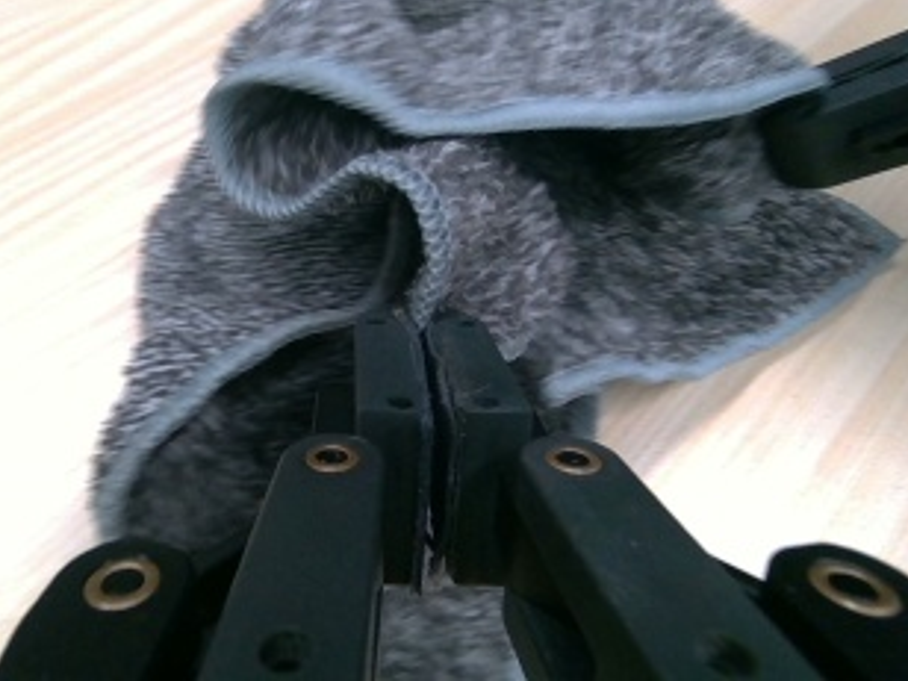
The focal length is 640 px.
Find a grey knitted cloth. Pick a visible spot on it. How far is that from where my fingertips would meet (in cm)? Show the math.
Where the fingertips would meet: pixel (414, 370), depth ≈ 11.4 cm
Grey knitted cloth: pixel (479, 151), depth ≈ 11.3 cm
Forward = object depth − fingertip depth = 11.3 − 11.4 = -0.1 cm
Right of the fingertips ≈ 1.1 cm
Down from the fingertips ≈ -3.9 cm
Total distance = √(forward² + right² + down²) = √((-0.1)² + 1.1² + (-3.9)²) = 4.1 cm
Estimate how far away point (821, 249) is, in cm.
18.7
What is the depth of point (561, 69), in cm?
12.3
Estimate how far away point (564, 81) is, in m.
0.121
